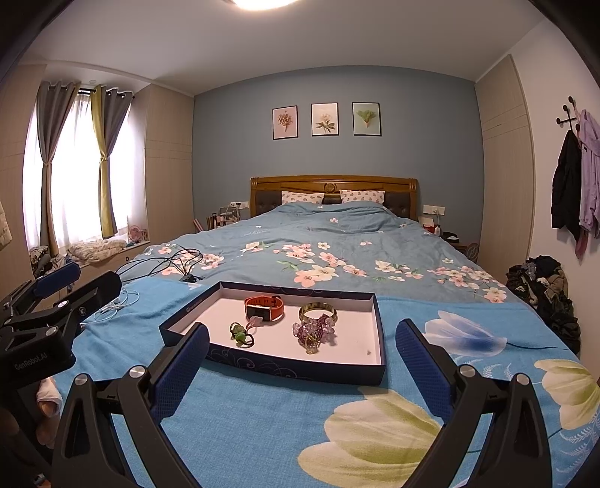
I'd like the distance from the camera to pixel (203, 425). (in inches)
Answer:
6.5
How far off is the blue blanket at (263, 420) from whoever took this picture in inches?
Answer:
7.1
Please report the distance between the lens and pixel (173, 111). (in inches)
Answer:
82.5
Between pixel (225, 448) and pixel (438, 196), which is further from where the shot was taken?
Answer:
pixel (438, 196)
